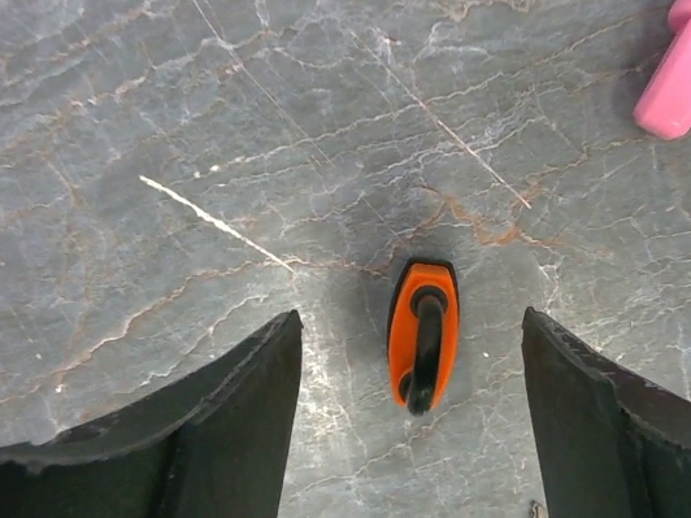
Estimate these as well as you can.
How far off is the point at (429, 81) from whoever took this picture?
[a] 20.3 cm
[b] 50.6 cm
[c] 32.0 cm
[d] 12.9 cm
[a]
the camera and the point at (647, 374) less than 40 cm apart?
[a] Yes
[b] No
[a]
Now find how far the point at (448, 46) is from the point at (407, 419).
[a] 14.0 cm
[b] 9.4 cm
[a]
